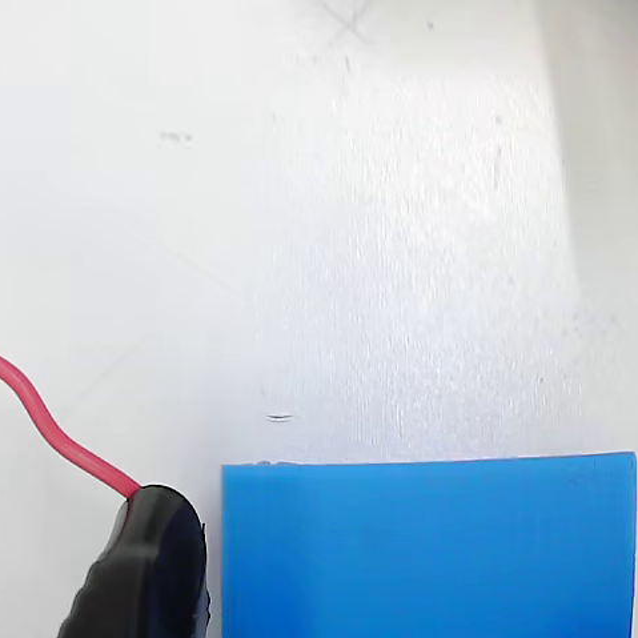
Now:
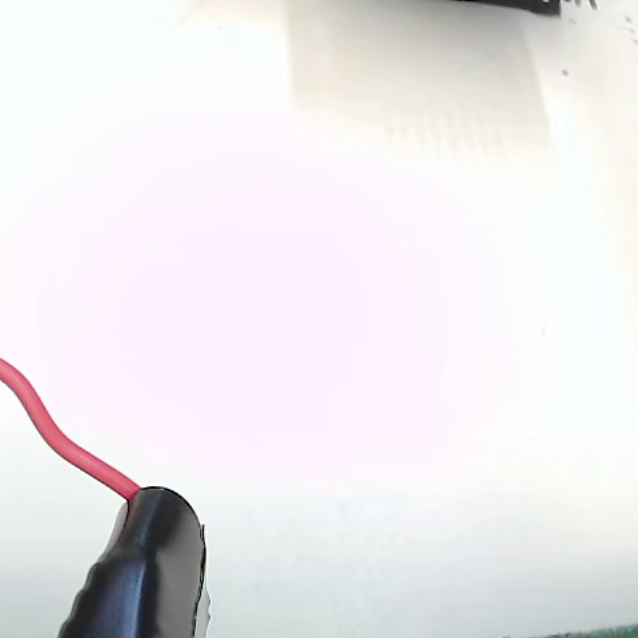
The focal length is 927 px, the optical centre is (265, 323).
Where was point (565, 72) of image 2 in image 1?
out of view
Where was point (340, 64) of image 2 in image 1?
[628, 59]
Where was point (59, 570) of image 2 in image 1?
out of view
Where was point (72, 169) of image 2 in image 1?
[199, 293]
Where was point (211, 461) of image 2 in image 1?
out of view
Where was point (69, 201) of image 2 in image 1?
[202, 363]
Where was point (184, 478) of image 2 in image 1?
out of view
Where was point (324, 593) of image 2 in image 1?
out of view
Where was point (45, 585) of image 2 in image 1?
out of view
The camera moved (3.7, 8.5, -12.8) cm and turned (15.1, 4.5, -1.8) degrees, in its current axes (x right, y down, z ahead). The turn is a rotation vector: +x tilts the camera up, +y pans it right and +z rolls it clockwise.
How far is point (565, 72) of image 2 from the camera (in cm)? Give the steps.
Same point in image 1: out of view, so can't triangulate
Depth ≈ 32.5 cm
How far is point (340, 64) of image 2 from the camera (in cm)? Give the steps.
Same point in image 1: (628, 59)
Lens distortion: too large to triangulate
Depth ≈ 31.3 cm
